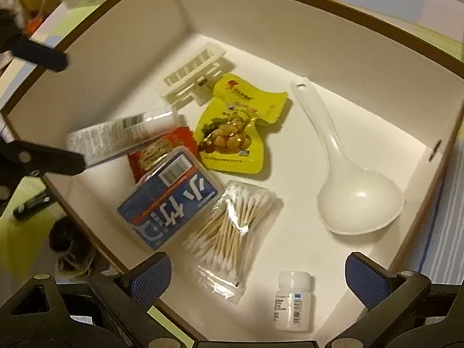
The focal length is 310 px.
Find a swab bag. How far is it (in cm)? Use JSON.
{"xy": [233, 226], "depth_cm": 26.0}
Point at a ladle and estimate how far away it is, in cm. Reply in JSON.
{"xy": [351, 192], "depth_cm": 26.0}
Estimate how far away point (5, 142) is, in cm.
12.1
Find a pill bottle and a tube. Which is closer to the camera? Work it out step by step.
Pill bottle: at (292, 302), depth ≈ 22.3 cm
Tube: at (119, 134), depth ≈ 30.2 cm
Compare the depths: 22.3 < 30.2
Answer: pill bottle
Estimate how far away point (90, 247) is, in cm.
25.5
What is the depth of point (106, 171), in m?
0.314
